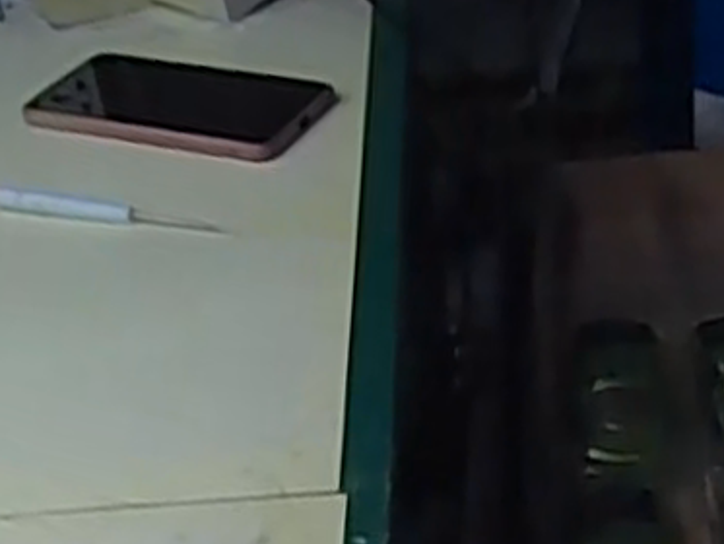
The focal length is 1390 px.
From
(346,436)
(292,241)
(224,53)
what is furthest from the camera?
(224,53)

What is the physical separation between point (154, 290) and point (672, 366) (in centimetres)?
32.6

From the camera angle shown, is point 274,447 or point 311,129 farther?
point 311,129

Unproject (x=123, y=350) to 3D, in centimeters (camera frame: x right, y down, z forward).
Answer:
(-9.9, 3.2, 59.0)

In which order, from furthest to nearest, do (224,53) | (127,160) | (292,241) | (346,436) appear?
(224,53) > (127,160) > (292,241) > (346,436)

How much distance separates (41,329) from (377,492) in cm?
18.8

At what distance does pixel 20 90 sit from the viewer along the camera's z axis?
824 mm

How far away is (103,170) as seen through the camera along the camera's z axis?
0.725 meters

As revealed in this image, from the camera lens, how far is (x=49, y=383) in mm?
577

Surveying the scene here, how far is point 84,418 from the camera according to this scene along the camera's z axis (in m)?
0.554

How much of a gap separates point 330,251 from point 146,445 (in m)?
0.141

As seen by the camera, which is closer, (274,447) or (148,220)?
(274,447)

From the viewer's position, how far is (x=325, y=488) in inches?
19.93

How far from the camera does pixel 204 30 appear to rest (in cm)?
86.5

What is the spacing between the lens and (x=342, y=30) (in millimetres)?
806

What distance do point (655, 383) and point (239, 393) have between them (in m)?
0.312

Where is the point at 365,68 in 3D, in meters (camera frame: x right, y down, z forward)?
(0.002, -0.109, 0.743)

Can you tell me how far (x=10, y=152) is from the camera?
76.0 cm

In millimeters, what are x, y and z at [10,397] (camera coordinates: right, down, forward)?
(-140, 50, 568)

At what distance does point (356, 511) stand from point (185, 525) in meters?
0.060

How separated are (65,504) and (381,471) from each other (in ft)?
0.377

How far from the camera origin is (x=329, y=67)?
2.551 feet

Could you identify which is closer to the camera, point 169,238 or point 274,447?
point 274,447
